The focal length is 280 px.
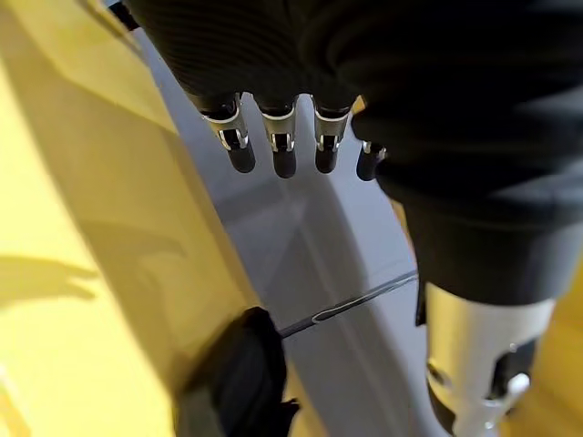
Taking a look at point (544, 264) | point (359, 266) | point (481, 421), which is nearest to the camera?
point (544, 264)

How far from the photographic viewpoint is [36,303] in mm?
174

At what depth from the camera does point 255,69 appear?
8.1 centimetres

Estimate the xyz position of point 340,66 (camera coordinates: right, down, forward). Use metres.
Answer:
(0.009, -0.035, 0.060)

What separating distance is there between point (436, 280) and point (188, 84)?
0.094 metres

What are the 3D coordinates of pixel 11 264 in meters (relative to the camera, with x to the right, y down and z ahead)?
(-0.169, 0.017, 0.167)

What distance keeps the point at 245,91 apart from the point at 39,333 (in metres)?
0.187

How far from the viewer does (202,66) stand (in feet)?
0.273

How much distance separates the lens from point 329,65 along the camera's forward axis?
63 mm

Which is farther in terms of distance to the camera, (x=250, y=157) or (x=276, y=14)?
(x=250, y=157)

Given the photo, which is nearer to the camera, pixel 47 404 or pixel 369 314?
pixel 47 404

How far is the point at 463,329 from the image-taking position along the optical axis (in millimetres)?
66

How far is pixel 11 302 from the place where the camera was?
0.158 metres

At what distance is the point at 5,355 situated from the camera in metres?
0.145

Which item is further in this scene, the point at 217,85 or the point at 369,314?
the point at 369,314

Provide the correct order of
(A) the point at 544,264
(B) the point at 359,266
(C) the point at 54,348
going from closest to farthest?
1. (A) the point at 544,264
2. (C) the point at 54,348
3. (B) the point at 359,266

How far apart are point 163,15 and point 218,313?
0.445 meters

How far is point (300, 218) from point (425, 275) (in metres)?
0.776

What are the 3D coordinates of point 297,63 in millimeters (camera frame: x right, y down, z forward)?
(0, -46, 77)

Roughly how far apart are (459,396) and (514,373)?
0.015m

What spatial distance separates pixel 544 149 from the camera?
0.047 m

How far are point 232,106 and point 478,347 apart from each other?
135 mm

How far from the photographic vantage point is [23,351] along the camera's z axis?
155mm
